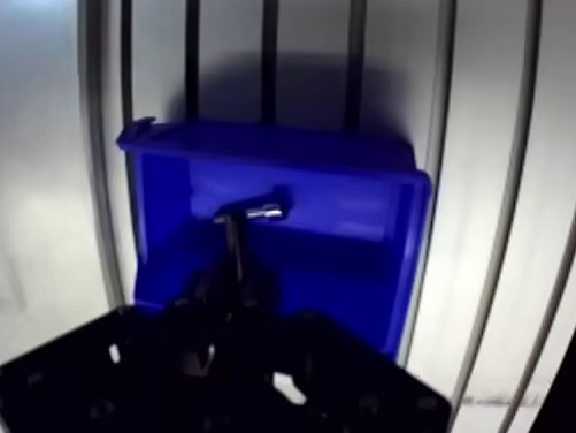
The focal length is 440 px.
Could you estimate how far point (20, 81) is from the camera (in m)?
0.280

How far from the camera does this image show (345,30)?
23.0 cm

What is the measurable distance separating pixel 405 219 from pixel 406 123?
0.215 ft

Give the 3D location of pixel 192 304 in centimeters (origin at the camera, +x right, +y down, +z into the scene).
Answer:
(-3.1, 2.8, 13.7)

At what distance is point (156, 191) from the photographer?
0.861 feet

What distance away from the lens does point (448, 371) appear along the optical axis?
11.52 inches

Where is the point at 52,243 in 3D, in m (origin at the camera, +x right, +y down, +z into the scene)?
(-0.196, 0.021, 0.328)

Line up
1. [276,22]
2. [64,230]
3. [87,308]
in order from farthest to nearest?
1. [87,308]
2. [64,230]
3. [276,22]

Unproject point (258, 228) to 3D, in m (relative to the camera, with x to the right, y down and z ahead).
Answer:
(-0.019, 0.008, 0.283)

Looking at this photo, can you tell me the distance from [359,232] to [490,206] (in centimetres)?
8.2

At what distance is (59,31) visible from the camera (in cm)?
25.8

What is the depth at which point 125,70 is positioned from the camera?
0.902 feet

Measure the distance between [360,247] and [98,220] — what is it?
19.1cm

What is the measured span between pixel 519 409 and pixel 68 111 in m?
0.410

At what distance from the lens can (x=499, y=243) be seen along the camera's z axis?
0.258m

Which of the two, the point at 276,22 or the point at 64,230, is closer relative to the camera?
the point at 276,22

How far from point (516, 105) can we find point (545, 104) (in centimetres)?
1.8

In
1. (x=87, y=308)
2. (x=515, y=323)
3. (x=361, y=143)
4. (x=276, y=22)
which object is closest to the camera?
(x=361, y=143)

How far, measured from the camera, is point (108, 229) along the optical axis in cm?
31.8

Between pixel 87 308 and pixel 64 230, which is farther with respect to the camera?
pixel 87 308

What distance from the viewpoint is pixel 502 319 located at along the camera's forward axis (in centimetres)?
26.8

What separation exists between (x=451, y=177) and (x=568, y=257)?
4.01 inches

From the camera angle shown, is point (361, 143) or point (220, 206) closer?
point (361, 143)
